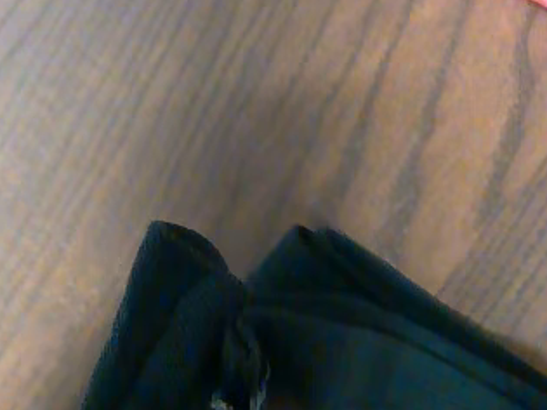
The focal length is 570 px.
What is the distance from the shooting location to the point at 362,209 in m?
0.177

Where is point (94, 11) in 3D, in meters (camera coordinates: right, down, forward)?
(-0.072, -0.078, 0.223)

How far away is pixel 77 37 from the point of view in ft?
0.732

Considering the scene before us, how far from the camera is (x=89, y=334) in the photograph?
19.9 centimetres

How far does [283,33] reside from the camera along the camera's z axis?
7.68 inches

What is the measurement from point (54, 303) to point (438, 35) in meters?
0.163

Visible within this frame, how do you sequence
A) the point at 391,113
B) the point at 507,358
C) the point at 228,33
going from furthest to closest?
the point at 228,33 → the point at 391,113 → the point at 507,358

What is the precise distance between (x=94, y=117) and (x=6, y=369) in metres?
0.102

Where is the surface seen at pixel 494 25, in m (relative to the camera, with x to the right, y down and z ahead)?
(0.066, -0.054, 0.174)

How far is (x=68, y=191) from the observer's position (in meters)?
0.213

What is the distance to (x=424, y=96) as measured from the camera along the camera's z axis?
17.7cm

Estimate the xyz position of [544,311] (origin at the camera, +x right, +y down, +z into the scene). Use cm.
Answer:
(7.3, 2.9, 15.7)

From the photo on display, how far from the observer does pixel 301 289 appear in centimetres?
17.4

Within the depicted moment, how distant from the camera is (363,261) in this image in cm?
17.2

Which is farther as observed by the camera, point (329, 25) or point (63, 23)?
point (63, 23)

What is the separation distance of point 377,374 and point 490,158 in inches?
2.76

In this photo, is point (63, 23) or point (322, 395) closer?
point (322, 395)

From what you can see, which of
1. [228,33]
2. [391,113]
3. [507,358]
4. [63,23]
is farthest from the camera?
[63,23]

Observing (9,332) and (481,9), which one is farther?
(9,332)

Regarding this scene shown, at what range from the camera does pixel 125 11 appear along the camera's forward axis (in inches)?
8.57

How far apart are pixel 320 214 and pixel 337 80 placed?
4.4cm

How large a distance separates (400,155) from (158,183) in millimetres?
84

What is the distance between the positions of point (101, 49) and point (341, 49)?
96 millimetres
